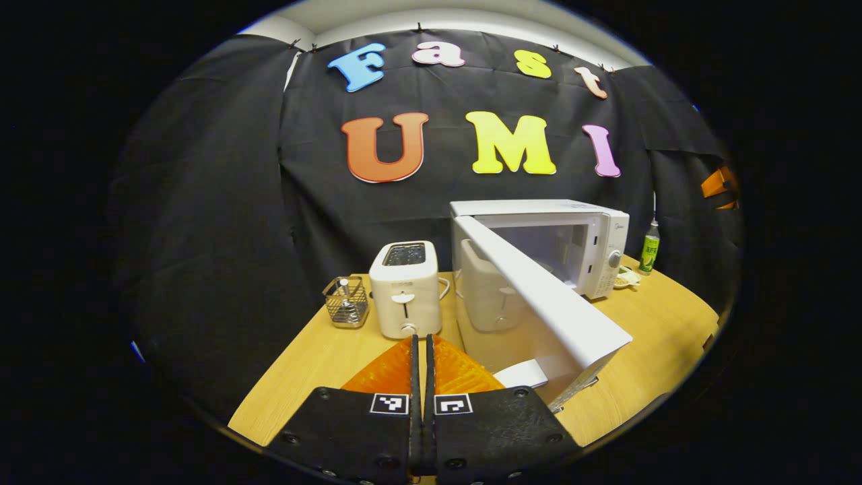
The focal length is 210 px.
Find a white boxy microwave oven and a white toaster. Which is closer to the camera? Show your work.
White boxy microwave oven: at (537, 248), depth ≈ 55.7 cm
White toaster: at (402, 273), depth ≈ 35.2 cm
Depths: 35.2 < 55.7
Answer: white toaster
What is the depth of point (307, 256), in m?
0.73
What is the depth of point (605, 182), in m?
0.69
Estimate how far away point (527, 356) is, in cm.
10.8
